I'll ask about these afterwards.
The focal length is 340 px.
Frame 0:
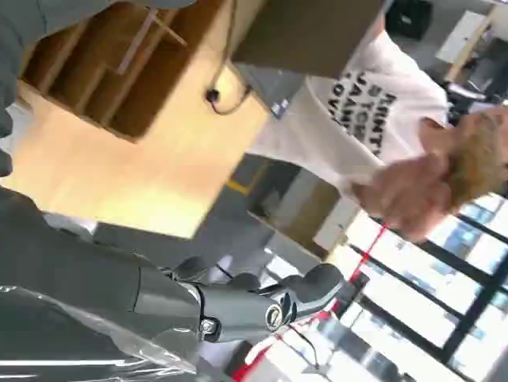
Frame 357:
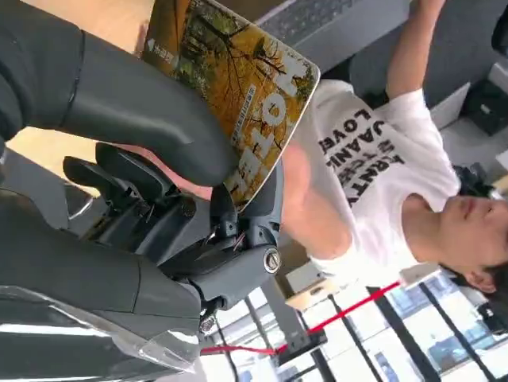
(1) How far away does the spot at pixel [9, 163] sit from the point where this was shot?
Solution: 1.19m
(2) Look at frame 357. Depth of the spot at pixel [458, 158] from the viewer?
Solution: 2.71m
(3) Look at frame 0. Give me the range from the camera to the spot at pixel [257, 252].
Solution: 3.59m
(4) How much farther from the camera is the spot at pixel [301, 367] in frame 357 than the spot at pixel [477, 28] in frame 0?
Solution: 1.79m
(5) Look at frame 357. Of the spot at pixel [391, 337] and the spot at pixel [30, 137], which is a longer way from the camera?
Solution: The spot at pixel [391, 337]
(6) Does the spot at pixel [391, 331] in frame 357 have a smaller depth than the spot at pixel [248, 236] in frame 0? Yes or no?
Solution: No
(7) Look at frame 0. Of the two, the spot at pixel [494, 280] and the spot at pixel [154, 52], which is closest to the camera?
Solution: The spot at pixel [154, 52]
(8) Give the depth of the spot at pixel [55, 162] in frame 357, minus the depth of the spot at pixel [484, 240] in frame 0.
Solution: -3.47m
